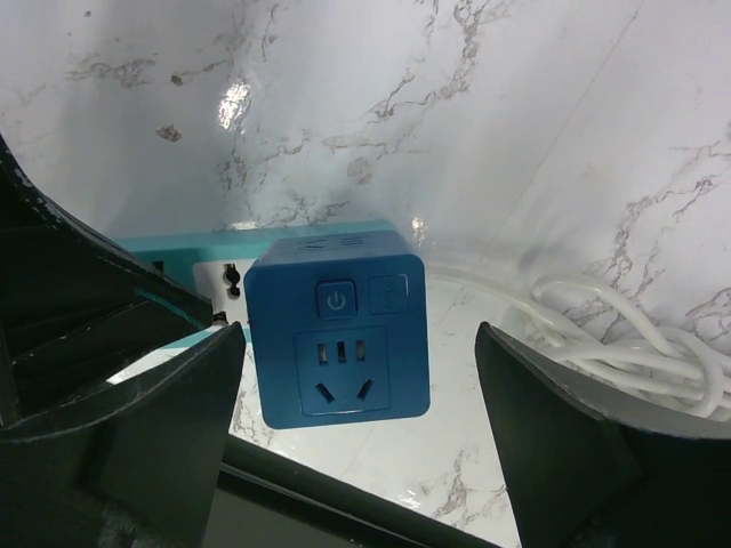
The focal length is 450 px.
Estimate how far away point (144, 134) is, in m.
0.211
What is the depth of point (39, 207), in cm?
12.0
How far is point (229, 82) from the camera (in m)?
0.207
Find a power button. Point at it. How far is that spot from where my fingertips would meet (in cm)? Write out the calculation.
Where the fingertips would meet: at (357, 337), depth ≈ 14.9 cm
Power button: at (336, 296), depth ≈ 14.4 cm
Ahead = object depth - fingertip depth = 14.4 - 14.9 = -0.5 cm
Right of the fingertips ≈ -0.7 cm
Down from the fingertips ≈ -1.4 cm
Distance = √(ahead² + right² + down²) = √((-0.5)² + (-0.7)² + (-1.4)²) = 1.6 cm
